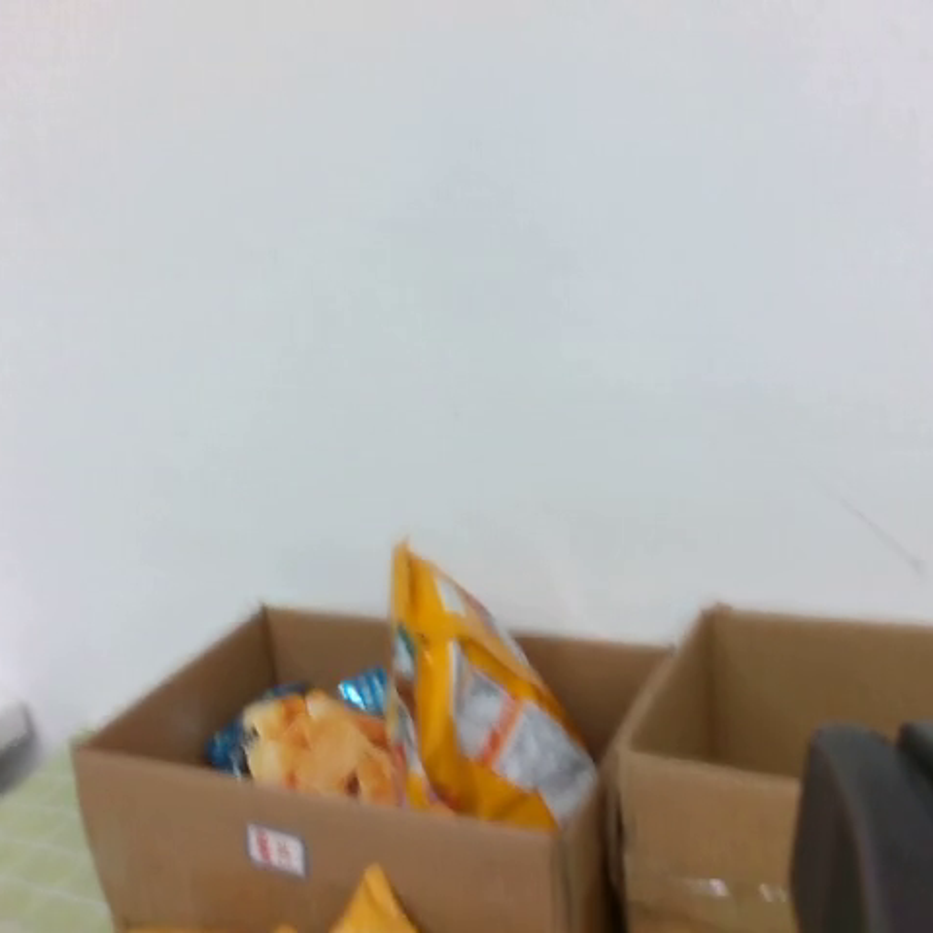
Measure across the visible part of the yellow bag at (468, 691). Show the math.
Actual size ≈ 8.8 cm
Opposite edges: (393, 746), (521, 654)
Size in the image = sqrt((521 - 393)^2 + (746 - 654)^2) = 158 px
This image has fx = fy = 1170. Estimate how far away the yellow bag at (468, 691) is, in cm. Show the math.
Depth = focal length * actual size / size in the image = 1170 * 8.8 / 158 = 65.2 cm
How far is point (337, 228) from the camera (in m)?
0.759
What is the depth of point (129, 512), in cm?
91.4
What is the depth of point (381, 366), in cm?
77.6
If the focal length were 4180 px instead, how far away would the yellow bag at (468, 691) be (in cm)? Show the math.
Depth = focal length * actual size / size in the image = 4180 * 8.8 / 158 = 232.8 cm
